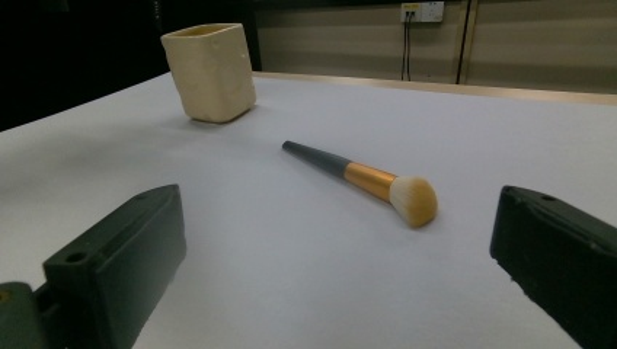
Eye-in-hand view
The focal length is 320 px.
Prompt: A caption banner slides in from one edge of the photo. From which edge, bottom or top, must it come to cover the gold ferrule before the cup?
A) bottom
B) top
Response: A

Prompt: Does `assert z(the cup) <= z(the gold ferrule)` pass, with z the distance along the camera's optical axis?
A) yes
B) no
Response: B

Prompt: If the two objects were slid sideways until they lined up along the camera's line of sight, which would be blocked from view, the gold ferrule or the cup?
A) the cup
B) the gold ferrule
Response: A

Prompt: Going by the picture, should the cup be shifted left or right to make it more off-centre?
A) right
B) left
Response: B

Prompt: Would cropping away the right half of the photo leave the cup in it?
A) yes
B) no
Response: A

